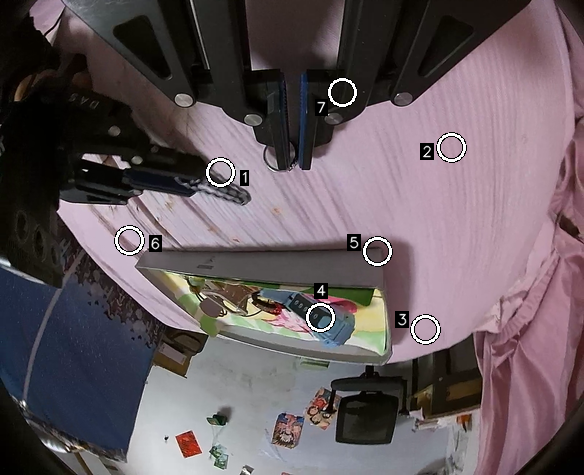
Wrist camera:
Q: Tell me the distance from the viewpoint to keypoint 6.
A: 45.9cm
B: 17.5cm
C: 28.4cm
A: C
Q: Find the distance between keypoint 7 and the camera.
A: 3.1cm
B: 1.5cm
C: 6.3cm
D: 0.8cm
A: C
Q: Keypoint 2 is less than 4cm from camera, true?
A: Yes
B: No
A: B
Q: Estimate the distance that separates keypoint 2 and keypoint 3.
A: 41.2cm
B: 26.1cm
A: B
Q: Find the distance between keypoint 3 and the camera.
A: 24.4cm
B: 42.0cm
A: A
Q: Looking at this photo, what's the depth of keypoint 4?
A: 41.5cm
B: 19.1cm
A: B
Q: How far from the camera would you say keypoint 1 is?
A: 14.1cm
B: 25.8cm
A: A
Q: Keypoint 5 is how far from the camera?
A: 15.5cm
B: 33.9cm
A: A
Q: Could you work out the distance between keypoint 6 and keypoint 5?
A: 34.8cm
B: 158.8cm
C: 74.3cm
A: A
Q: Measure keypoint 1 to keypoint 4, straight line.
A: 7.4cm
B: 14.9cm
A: B
